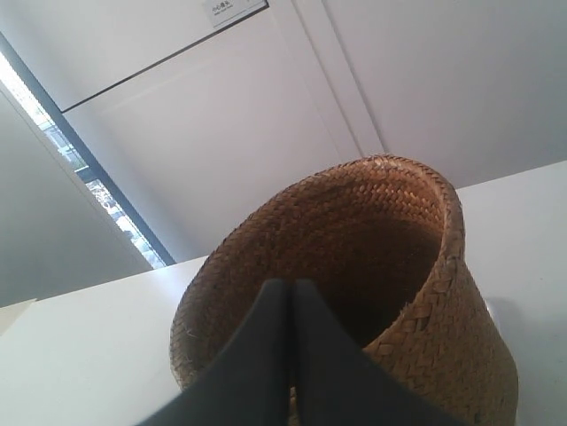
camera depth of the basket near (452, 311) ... 28 centimeters.
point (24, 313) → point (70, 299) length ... 18 centimeters.
